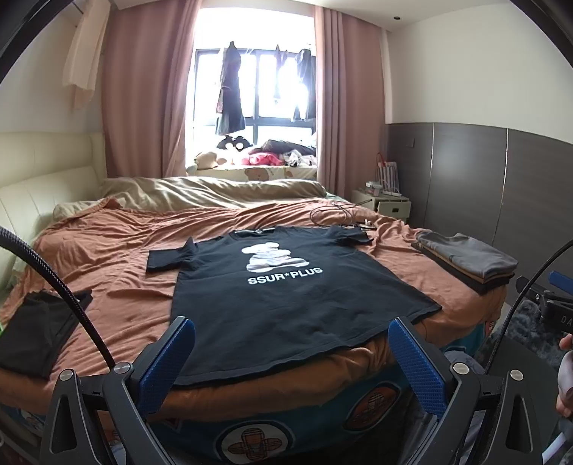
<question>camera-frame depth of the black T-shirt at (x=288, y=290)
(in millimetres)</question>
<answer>about 516 millimetres</answer>
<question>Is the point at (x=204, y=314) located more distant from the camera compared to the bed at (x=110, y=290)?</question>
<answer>no</answer>
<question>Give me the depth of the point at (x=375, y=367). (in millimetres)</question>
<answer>about 323 millimetres</answer>
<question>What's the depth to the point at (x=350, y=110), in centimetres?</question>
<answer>about 188.6 centimetres</answer>
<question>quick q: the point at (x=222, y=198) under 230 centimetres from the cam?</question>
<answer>yes</answer>
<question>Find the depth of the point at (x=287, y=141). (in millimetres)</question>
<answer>about 2182 millimetres</answer>
